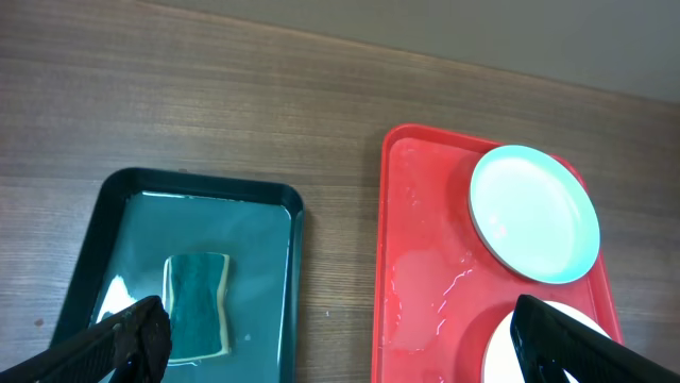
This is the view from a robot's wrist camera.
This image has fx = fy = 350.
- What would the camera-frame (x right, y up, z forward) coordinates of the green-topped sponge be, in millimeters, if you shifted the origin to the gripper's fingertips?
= (-130, -37, 213)
